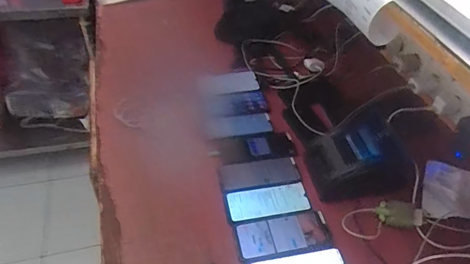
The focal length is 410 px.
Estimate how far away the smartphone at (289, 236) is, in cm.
74.6
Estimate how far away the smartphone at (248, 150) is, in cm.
89.2
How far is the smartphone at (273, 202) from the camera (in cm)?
79.6
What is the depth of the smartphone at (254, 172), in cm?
84.3
